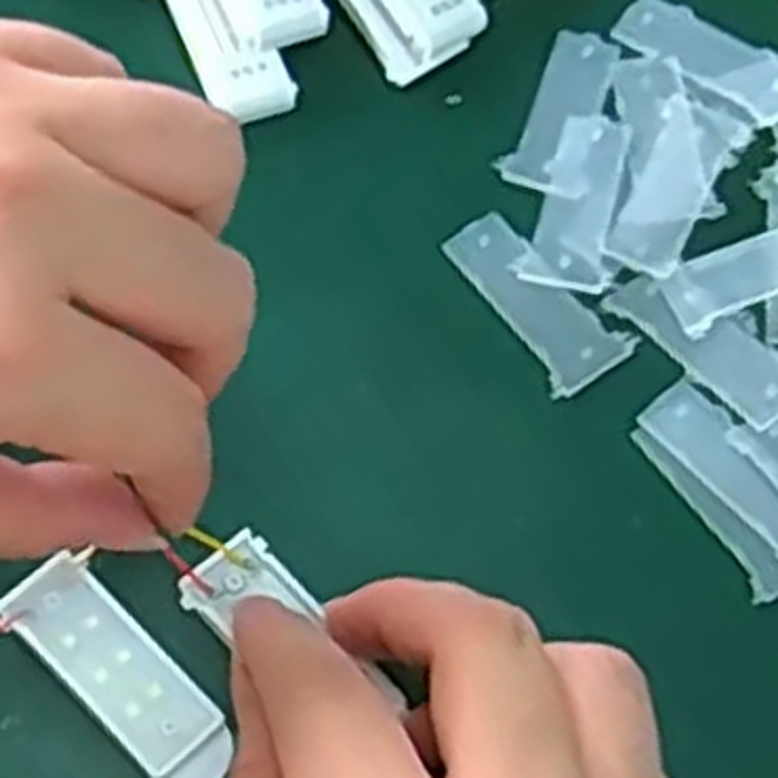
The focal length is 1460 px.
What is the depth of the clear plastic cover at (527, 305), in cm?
34.2
